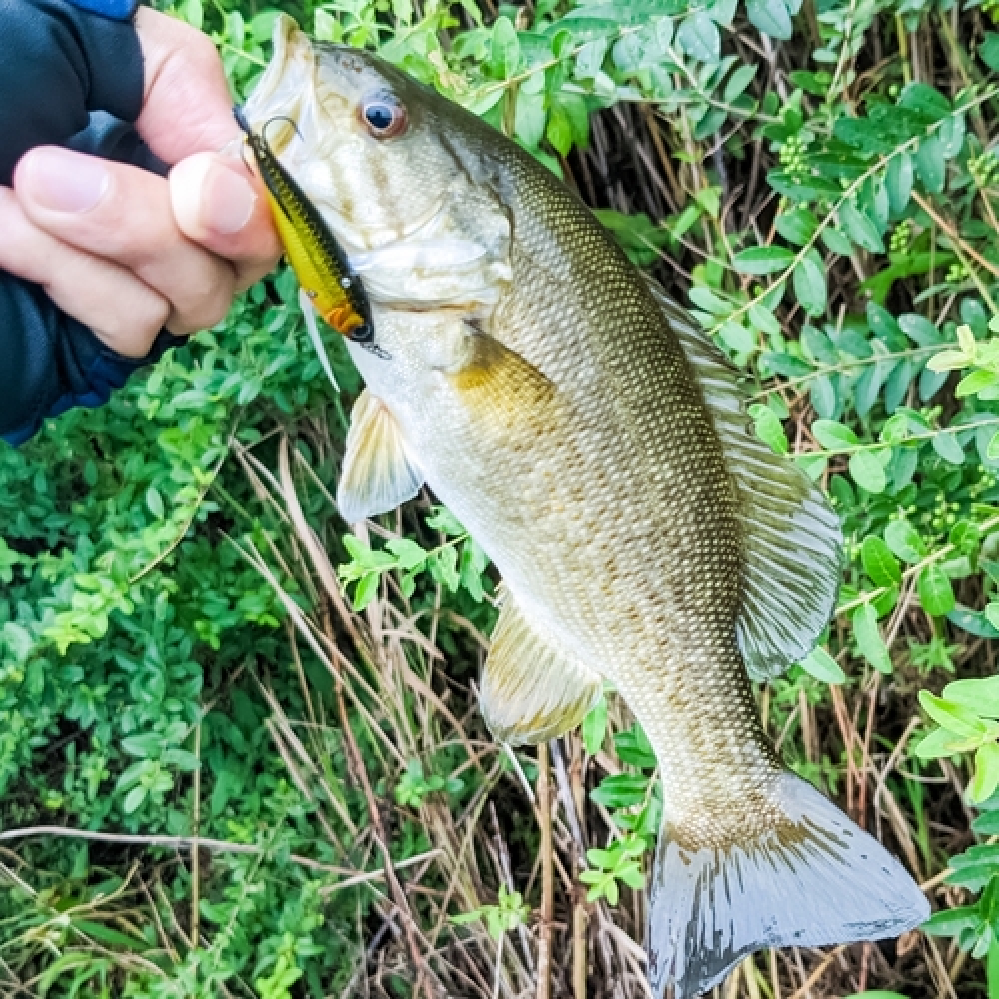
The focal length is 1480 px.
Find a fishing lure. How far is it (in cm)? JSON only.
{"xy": [310, 246], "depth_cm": 31.7}
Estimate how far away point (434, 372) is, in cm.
33.1
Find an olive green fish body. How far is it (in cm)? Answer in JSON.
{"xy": [592, 494], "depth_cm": 33.7}
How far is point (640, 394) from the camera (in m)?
0.336
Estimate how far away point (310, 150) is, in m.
0.321
